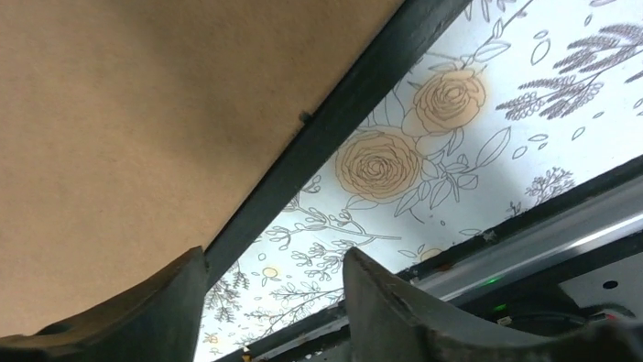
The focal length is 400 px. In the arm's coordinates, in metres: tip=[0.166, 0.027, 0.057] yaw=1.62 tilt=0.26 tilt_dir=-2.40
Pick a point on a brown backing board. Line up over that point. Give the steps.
Brown backing board: at (95, 103)
Where the gripper would land: (293, 178)
Error right in the image ≈ -0.093 m
Error up in the image ≈ 0.033 m
Image right, in the arm's axes = (cos(yaw), sin(yaw)) = (cos(1.62), sin(1.62)) = (-0.049, 0.999)
Image up, in the arm's axes = (-sin(yaw), cos(yaw)) = (-0.999, -0.049)
Move = error right × image right + error up × image up = -0.093 × (-0.049, 0.999) + 0.033 × (-0.999, -0.049) = (-0.028, -0.095) m
Target = tip + move = (0.166, 0.027) + (-0.028, -0.095) = (0.138, -0.068) m
Length of the move = √((-0.028)² + (-0.095)²) = 0.099 m
Lined up already (within 0.02 m)? 0.099 ≥ 0.02, so no
